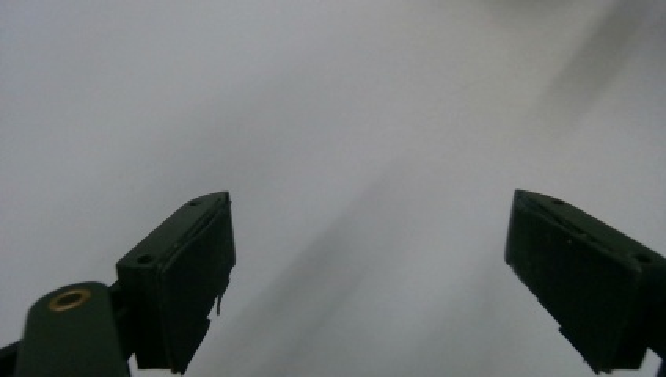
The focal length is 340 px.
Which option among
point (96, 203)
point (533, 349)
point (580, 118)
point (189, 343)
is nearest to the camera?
point (189, 343)

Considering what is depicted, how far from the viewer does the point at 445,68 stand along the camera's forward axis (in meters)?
0.200

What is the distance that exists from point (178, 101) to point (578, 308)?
19.5 centimetres

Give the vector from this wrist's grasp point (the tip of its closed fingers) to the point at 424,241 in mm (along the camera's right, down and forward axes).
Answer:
(33, 17, 44)

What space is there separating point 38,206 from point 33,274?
0.109 feet

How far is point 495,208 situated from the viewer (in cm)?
16.5

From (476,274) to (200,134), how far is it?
0.153 metres

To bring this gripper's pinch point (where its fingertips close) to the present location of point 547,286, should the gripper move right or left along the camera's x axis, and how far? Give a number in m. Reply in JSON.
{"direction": "right", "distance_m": 0.042}

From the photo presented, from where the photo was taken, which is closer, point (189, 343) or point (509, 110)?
point (189, 343)

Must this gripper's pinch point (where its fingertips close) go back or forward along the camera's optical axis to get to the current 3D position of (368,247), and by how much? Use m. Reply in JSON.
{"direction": "forward", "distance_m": 0.043}

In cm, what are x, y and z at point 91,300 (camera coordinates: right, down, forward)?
(-4.3, 2.0, 6.1)

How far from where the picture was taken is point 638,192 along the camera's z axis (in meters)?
0.169

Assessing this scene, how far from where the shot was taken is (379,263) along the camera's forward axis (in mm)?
153

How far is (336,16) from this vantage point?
217mm

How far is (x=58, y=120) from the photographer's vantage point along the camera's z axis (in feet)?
0.597

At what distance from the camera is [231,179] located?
169mm

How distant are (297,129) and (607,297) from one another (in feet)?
0.480

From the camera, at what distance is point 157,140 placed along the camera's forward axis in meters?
0.178

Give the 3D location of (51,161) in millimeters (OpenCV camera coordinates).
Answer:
(-144, -14, 172)

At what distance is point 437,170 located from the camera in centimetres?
17.3

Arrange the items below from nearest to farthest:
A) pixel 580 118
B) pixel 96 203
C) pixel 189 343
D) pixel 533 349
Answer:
pixel 189 343
pixel 533 349
pixel 96 203
pixel 580 118

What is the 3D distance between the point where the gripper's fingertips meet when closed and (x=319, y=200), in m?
0.054

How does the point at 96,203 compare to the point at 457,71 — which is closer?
the point at 96,203

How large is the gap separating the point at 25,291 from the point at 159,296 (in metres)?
0.133

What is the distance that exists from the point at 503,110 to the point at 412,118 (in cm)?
5.2

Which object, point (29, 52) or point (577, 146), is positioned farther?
point (29, 52)

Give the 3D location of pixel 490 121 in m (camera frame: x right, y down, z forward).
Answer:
(0.086, -0.037, 0.185)
